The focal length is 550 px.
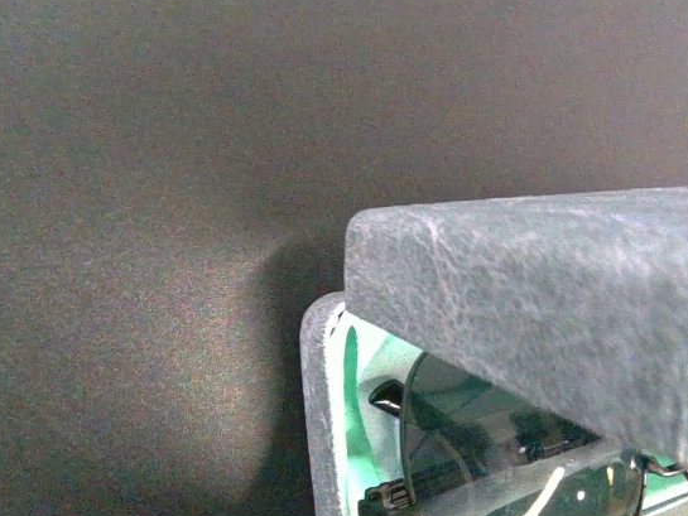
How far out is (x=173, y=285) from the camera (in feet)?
0.328

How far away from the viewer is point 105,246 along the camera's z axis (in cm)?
9.5

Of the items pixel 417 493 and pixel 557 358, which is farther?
pixel 417 493

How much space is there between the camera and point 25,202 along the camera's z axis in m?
0.089

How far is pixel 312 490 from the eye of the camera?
0.365ft

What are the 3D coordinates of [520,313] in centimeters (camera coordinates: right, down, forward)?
(2.0, 0.6, 6.2)

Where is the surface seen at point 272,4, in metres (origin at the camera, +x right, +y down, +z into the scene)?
(-0.014, -0.050, 0.110)

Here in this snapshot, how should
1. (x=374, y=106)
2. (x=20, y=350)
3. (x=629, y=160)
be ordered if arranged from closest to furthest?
1. (x=20, y=350)
2. (x=374, y=106)
3. (x=629, y=160)

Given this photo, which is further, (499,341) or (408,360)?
(408,360)

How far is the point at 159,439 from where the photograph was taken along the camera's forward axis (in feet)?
0.320

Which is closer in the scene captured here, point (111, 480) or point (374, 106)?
point (111, 480)

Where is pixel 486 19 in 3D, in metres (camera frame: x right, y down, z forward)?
(0.035, -0.059, 0.137)

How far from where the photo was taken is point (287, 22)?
112mm

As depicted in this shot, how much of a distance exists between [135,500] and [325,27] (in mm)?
99

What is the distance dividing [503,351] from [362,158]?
0.065 metres

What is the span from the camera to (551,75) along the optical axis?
5.78 inches

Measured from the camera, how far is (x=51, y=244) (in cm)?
9.1

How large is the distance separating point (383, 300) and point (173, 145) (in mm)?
48

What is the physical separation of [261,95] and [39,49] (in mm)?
38

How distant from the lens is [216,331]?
0.103 m

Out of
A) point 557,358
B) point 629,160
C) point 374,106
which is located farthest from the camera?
point 629,160

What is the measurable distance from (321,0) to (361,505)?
3.95 inches

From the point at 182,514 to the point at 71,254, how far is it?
51 millimetres
